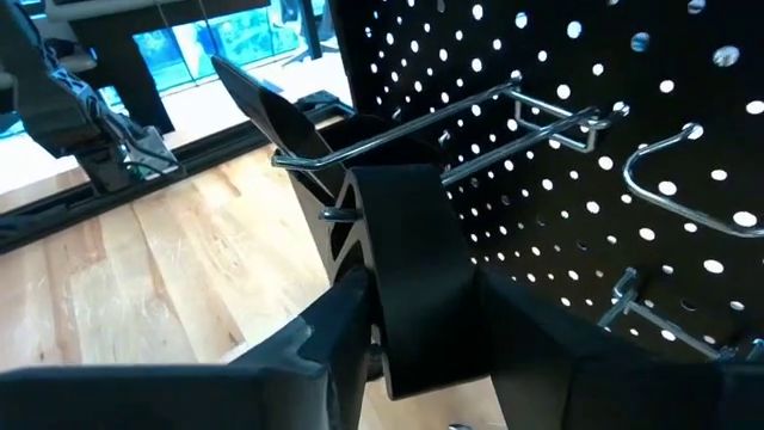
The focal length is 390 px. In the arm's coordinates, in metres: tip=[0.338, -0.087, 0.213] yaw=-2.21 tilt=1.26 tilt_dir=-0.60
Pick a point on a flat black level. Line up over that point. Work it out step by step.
Flat black level: at (406, 275)
Going straight down, the gripper lands at: (427, 282)
Gap right in the image ≈ -0.005 m
Gap up in the image ≈ -0.007 m
Image right, in the arm's axes = (cos(yaw), sin(yaw)) = (cos(-2.21), sin(-2.21)) = (-0.597, -0.803)
Image up, in the arm's axes = (-sin(yaw), cos(yaw)) = (0.803, -0.597)
Move = gap right * image right + gap up * image up = -0.005 * (-0.597, -0.803) + (-0.007) * (0.803, -0.597) = (-0.003, 0.008) m
Goal = tip + move = (0.338, -0.087) + (-0.003, 0.008) = (0.335, -0.079) m
Distance to move = sqrt((-0.003)^2 + 0.008^2) = 0.009 m
Lined up before the move (within 0.02 m)? 0.009 < 0.02, so yes
